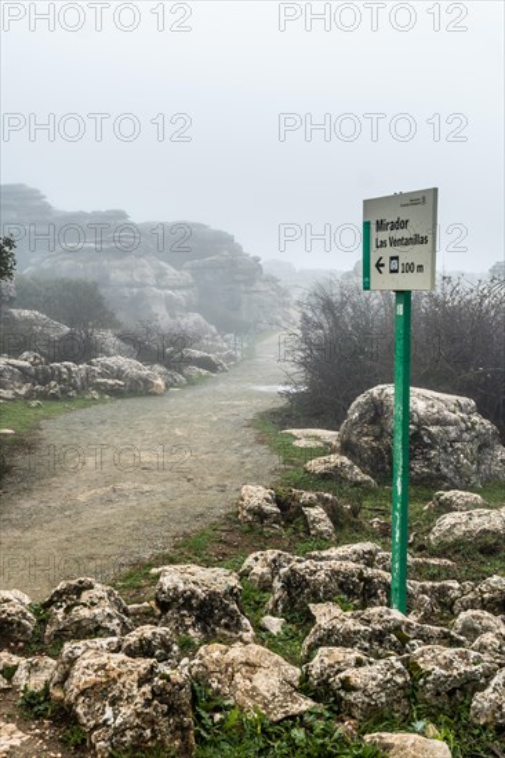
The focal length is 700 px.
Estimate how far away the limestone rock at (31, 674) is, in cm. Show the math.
Edge pixels: (14, 674), (52, 674)
Physical span ~ 26.3 cm
Span in the image = 52 - 14 = 38 px
Distance = focal length * physical span / span in the image = 700 * 26.3 / 38 = 484.5 cm
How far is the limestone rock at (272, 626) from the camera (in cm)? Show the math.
Edge pixels: (259, 620), (285, 626)
Physical span ~ 23.8 cm
Span in the image = sqrt((285 - 259)**2 + (626 - 620)**2) = 27 px
Distance = focal length * physical span / span in the image = 700 * 23.8 / 27 = 617.0 cm
